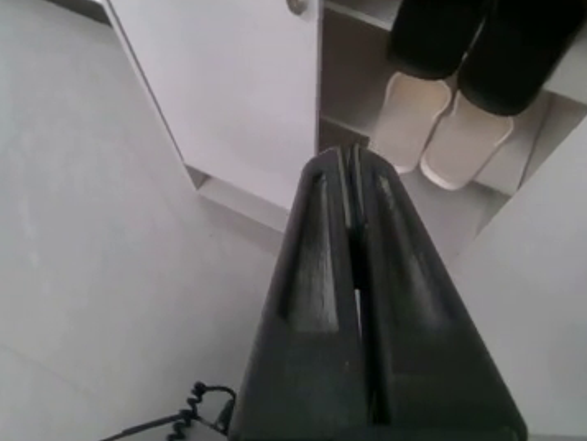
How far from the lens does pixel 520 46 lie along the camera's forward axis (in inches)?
19.76

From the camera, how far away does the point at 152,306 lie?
106.8 cm

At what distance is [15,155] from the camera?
118.9cm

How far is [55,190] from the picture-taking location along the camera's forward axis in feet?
3.79

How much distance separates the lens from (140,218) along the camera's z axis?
1118mm

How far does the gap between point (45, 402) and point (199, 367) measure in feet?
0.99

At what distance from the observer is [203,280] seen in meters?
1.07

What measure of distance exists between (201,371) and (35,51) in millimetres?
835

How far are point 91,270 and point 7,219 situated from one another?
227mm

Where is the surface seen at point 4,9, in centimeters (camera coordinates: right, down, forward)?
(-70.3, -51.3, 128.3)

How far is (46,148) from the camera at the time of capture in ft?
3.89

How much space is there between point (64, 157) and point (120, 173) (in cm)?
13.8

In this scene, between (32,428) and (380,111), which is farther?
(32,428)

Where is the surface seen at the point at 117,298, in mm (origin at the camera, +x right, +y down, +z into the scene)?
(-351, 153, 1079)

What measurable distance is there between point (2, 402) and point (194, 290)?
420mm

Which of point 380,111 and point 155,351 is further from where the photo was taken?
point 155,351

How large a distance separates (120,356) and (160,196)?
1.063 ft

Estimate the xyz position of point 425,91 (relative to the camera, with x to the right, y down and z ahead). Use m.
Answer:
(0.178, -0.178, 0.724)

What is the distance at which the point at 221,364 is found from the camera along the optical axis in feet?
3.38

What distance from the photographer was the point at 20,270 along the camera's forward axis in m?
1.12
